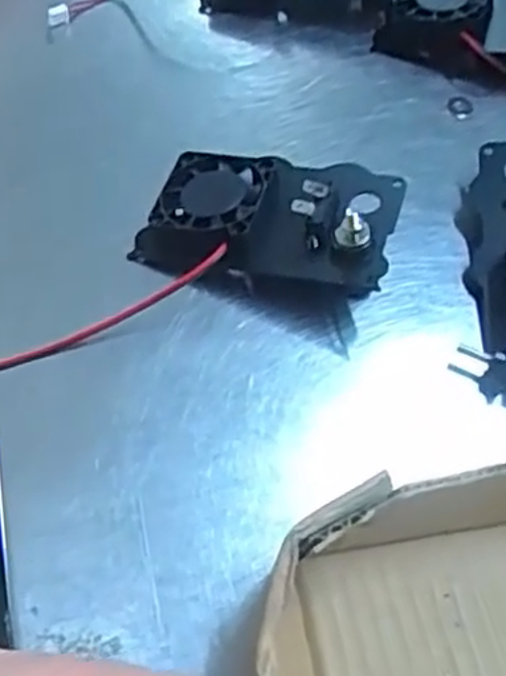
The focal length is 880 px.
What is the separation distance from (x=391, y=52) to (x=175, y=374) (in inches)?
7.12

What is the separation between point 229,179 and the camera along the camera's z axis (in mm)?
322

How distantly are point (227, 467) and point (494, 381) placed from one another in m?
0.095

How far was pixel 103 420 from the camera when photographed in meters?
0.288

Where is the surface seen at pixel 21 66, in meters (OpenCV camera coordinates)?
(-0.105, -0.123, 0.393)

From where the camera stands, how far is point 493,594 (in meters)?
0.264

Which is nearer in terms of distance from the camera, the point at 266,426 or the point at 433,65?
the point at 266,426

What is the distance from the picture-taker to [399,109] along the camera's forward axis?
0.374 metres

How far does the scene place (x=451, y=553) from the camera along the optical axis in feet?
0.881

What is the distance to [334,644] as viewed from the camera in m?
0.250

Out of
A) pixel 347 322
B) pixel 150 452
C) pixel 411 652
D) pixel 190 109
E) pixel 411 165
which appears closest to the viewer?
pixel 411 652

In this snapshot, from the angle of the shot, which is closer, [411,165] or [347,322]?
[347,322]

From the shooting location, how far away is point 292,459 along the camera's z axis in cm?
28.7

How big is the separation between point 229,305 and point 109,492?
0.082 m

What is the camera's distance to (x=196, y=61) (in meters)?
0.390

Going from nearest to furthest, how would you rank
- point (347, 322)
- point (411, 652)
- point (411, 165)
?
point (411, 652) < point (347, 322) < point (411, 165)

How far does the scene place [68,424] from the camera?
0.938ft

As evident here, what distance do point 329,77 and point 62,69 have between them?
121 millimetres

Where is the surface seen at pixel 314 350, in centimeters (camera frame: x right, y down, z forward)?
(2.1, 0.4, 30.5)

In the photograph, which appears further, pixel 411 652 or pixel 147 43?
pixel 147 43

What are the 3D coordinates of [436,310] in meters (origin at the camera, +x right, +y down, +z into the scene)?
(0.066, -0.010, 0.318)

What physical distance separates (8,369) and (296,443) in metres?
0.101

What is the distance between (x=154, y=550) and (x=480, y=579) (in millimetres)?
98
